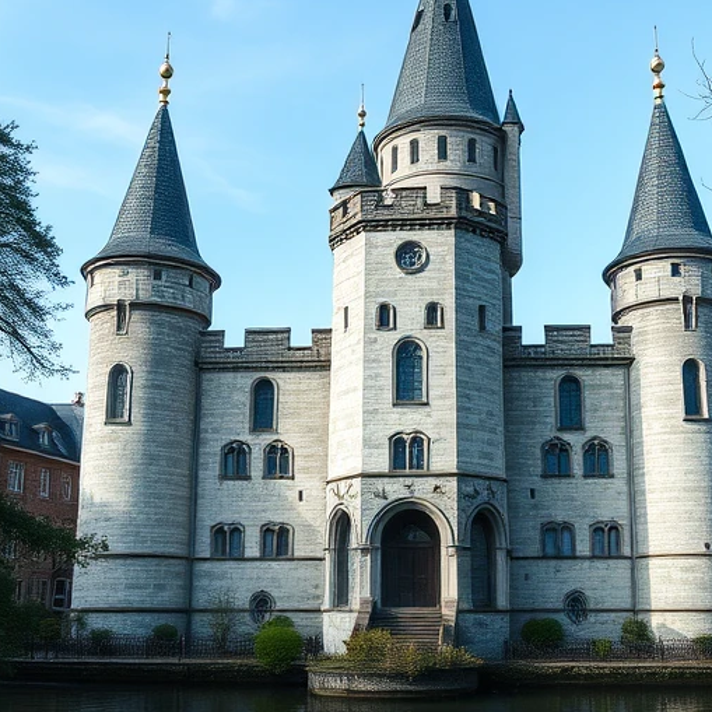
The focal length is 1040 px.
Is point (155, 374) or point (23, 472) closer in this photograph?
point (155, 374)

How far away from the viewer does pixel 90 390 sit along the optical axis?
120 feet

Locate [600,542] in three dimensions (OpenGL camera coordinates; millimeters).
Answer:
(8260, -6281, -34629)

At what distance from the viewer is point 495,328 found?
1328 inches

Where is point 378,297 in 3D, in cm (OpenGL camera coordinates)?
(73, 185, -3320)

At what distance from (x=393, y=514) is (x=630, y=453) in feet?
29.4

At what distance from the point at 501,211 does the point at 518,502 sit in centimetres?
1004

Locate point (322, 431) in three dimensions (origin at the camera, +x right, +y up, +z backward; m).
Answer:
(-1.16, -2.69, -36.83)

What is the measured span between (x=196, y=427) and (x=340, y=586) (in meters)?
8.44

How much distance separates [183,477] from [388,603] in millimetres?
8705

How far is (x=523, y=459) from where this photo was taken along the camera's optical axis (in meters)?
35.7

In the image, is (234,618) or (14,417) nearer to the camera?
(234,618)

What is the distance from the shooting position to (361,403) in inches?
1275

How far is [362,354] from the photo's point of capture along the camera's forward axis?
32880 mm

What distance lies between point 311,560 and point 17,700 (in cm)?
1182

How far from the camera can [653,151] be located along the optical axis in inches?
1474

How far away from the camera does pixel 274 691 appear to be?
29.0 meters

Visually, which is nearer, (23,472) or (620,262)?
(620,262)

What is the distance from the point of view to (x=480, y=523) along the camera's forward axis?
33.1 meters

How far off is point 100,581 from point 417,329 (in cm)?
1366

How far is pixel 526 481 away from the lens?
3551 centimetres
